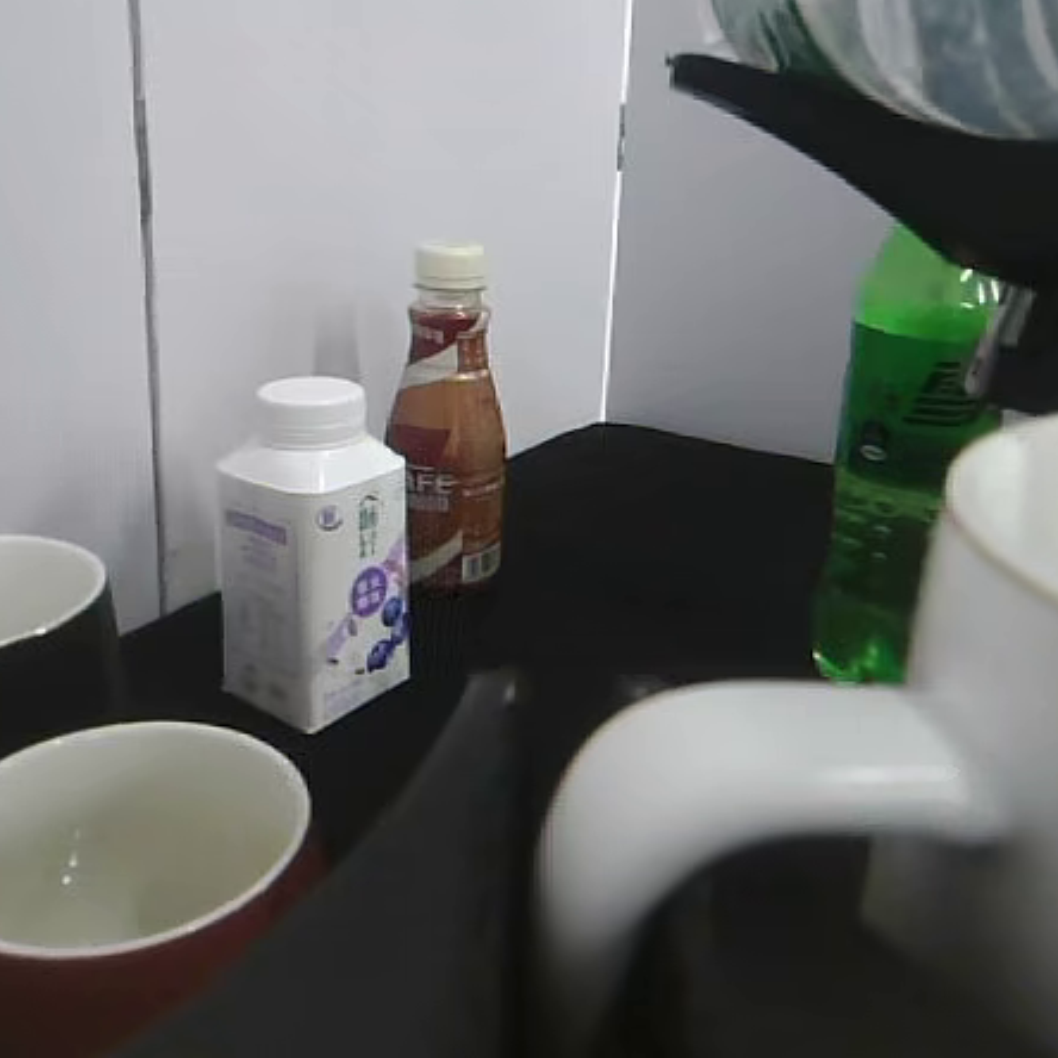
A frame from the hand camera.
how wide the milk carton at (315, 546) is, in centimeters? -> The milk carton at (315, 546): about 7.4 centimeters.
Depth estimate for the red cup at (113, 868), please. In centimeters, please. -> The red cup at (113, 868) sits about 29.3 centimeters away.
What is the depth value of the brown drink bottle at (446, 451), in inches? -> The depth is 22.3 inches.
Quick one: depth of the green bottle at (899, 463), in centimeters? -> That's 44.6 centimeters.
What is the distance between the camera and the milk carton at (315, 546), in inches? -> 17.4 inches.
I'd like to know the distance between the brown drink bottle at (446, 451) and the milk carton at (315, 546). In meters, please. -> 0.135 meters
